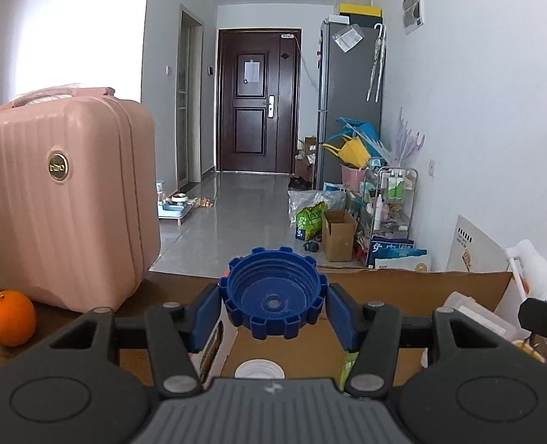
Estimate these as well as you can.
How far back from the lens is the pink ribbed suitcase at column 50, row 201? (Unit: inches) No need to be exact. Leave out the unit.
10

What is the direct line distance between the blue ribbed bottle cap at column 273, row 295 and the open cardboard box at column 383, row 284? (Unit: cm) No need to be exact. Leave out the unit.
20

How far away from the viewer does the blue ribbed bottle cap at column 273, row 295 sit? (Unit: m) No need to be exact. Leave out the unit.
0.15

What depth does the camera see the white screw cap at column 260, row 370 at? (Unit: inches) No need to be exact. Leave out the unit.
10

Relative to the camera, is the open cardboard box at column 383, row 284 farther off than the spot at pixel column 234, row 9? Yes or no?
No

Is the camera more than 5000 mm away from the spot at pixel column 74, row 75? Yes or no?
No

